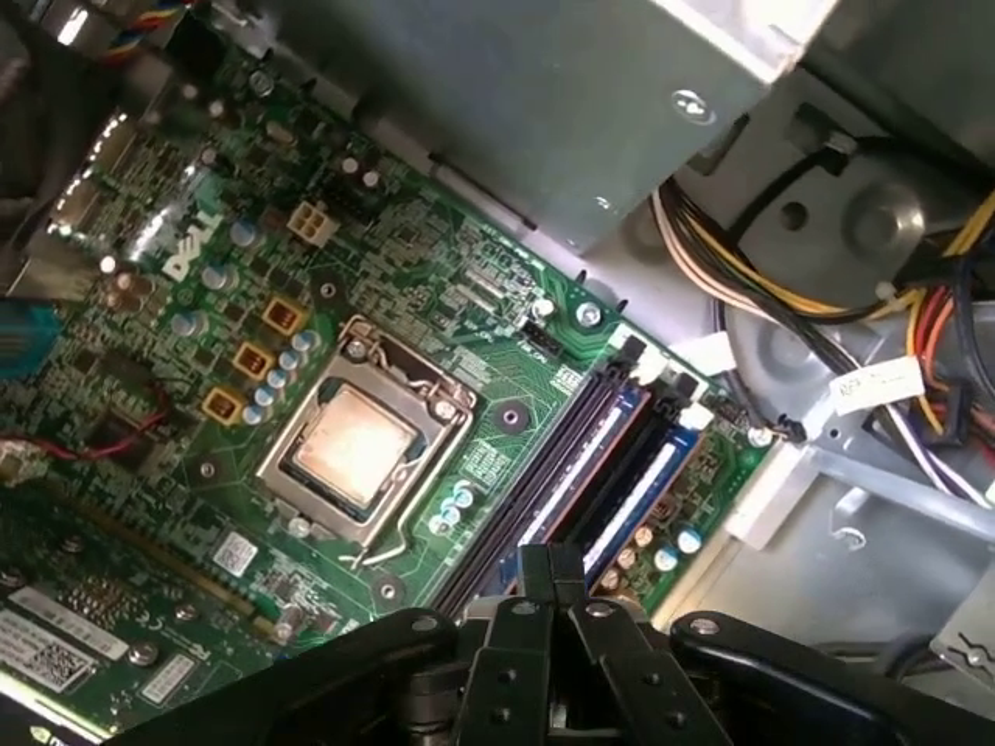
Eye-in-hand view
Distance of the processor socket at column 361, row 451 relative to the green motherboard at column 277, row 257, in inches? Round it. The distance from the green motherboard at column 277, row 257 to the processor socket at column 361, row 451 is 3 in.
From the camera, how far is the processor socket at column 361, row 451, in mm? Along the camera's viewing axis, the processor socket at column 361, row 451 is 206 mm out.
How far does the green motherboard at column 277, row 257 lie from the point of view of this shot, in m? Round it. Seen from the camera, the green motherboard at column 277, row 257 lies at a depth of 0.21 m.
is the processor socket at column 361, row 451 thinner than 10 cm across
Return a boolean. true
